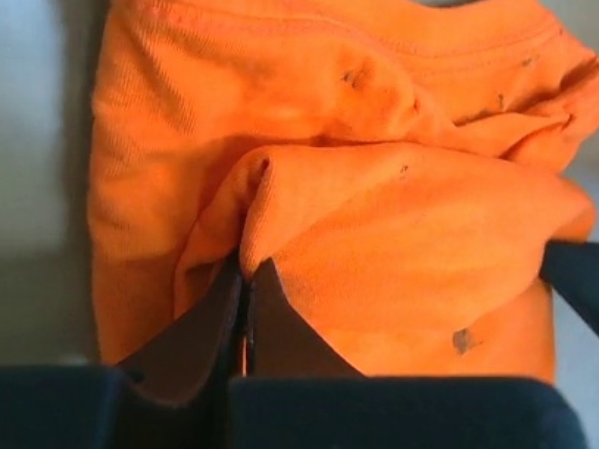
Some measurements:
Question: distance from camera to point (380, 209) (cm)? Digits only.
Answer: 17.0

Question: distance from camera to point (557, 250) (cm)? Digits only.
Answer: 26.8

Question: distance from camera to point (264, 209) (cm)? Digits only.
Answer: 13.1

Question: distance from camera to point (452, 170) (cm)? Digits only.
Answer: 18.8

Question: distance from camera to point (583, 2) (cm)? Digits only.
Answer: 25.9

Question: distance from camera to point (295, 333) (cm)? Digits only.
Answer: 9.3

